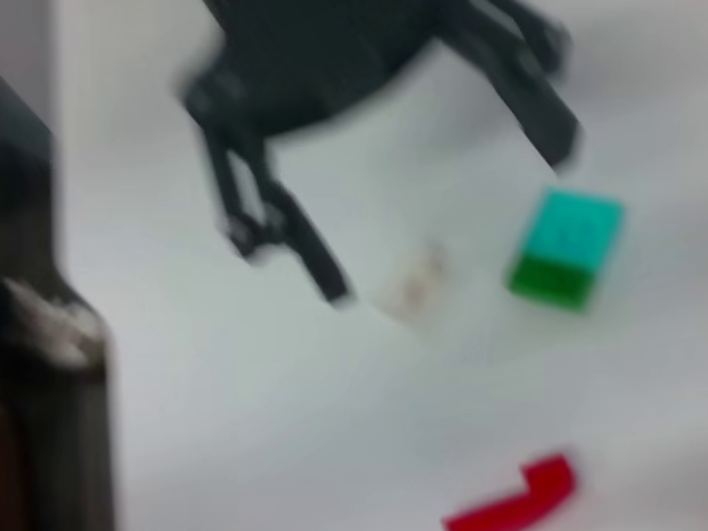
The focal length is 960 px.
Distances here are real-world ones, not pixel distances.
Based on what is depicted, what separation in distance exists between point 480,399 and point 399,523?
2.23 inches

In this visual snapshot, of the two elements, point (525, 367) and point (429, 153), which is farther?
point (429, 153)

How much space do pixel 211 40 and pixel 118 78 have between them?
0.189ft

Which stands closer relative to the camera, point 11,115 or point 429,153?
point 429,153

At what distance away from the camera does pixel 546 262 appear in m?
0.38

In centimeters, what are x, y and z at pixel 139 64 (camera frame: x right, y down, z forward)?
(-12.2, -11.4, 55.1)

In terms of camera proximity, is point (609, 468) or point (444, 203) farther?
point (444, 203)

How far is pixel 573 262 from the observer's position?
0.38 metres

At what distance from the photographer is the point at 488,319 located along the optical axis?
0.39 metres

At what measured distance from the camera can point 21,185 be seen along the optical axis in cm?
170.3

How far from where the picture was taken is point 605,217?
0.39 m

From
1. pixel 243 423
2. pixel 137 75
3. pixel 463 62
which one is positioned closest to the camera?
pixel 243 423

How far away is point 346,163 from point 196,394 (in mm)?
131

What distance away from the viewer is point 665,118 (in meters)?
0.42

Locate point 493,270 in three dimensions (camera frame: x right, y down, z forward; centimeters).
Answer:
(5.8, 0.2, 40.2)

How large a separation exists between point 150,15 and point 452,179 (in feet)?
0.78

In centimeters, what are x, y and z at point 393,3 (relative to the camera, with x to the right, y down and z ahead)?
(1.2, -8.0, 29.6)

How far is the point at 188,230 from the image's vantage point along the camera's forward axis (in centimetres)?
47.0

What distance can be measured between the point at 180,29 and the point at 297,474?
0.29m

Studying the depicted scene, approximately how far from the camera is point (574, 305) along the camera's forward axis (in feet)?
1.23

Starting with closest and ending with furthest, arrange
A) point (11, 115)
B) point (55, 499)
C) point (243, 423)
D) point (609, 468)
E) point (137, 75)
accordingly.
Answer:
point (609, 468), point (243, 423), point (137, 75), point (55, 499), point (11, 115)

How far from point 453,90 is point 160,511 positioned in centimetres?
23.4

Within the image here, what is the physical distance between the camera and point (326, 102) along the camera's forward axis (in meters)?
0.29
